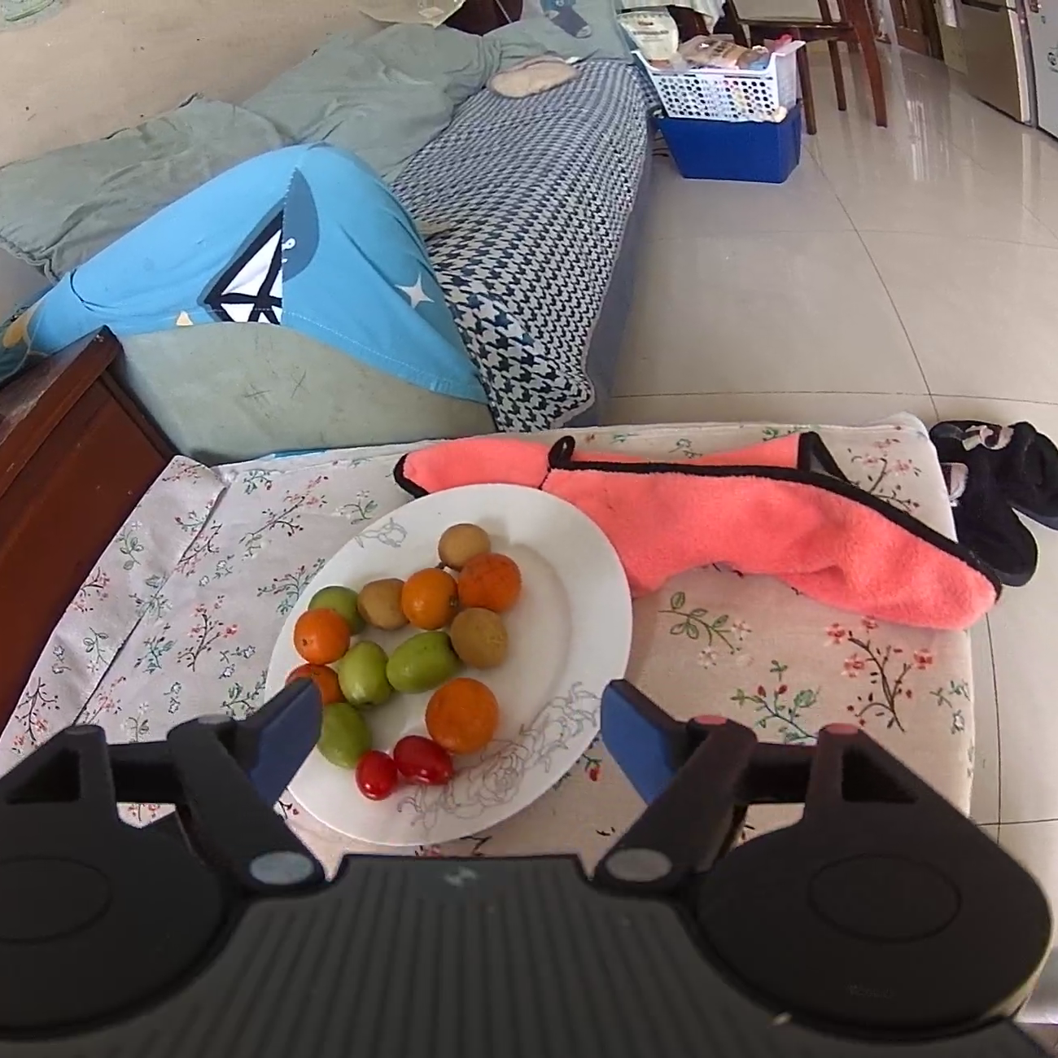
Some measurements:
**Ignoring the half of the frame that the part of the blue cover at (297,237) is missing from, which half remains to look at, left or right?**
left

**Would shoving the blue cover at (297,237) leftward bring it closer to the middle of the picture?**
no

